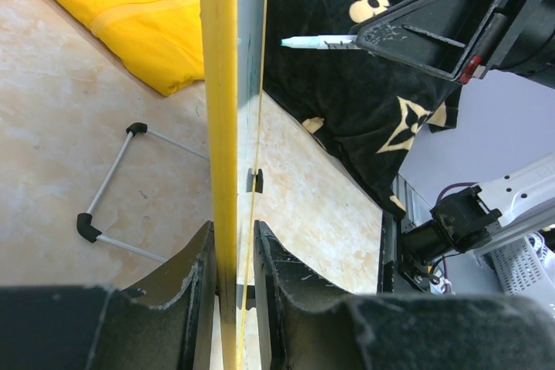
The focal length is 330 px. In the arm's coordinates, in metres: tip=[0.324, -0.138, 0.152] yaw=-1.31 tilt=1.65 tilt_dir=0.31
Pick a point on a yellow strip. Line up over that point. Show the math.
Yellow strip: pixel (220, 71)
Where the gripper would land: (126, 336)
Offset right in the picture ≈ -0.046 m (measured parallel to the ground, though from here the point appears right of the landing spot)
Offset up in the picture ≈ -0.022 m (measured parallel to the ground, though from here the point appears above the landing spot)
Picture right, in the arm's axes = (cos(yaw), sin(yaw)) = (cos(-1.31), sin(-1.31)) = (0.258, -0.966)
Picture up, in the arm's axes = (-sin(yaw), cos(yaw)) = (0.966, 0.258)
Move = offset right × picture right + offset up × picture up = -0.046 × (0.258, -0.966) + (-0.022) × (0.966, 0.258) = (-0.033, 0.039) m
Target = tip + move = (0.324, -0.138) + (-0.033, 0.039) = (0.291, -0.099) m
Distance to move = √((-0.033)² + 0.039²) = 0.051 m
Lined up already (within 0.02 m)? 0.051 ≥ 0.02, so no
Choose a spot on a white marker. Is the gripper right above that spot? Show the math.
White marker: pixel (336, 42)
Where the gripper would land: (126, 336)
Offset right in the picture ≈ 0.057 m
Offset up in the picture ≈ 0.168 m
Picture right, in the arm's axes = (cos(yaw), sin(yaw)) = (cos(-1.31), sin(-1.31)) = (0.258, -0.966)
Picture up, in the arm's axes = (-sin(yaw), cos(yaw)) = (0.966, 0.258)
Move = offset right × picture right + offset up × picture up = 0.057 × (0.258, -0.966) + 0.168 × (0.966, 0.258) = (0.177, -0.012) m
Target = tip + move = (0.324, -0.138) + (0.177, -0.012) = (0.501, -0.150) m
Distance to move = √(0.177² + (-0.012)²) = 0.177 m
Lined up (within 0.02 m)? 0.177 ≥ 0.02, so no
